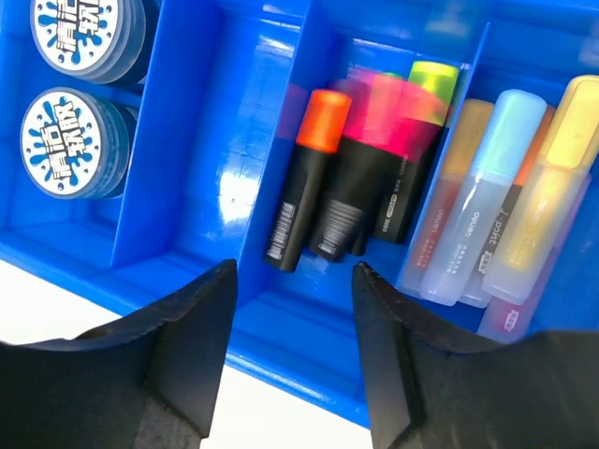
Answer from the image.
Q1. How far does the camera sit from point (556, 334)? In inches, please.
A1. Approximately 1.3 inches.

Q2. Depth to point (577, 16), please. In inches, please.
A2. Point (577, 16) sits about 5.3 inches away.

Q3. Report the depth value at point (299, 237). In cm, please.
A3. About 21.8 centimeters from the camera.

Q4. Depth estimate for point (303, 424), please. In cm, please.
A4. 27.0 centimeters or so.

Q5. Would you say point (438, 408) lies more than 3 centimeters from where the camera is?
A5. Yes

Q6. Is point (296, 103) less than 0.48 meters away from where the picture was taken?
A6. Yes

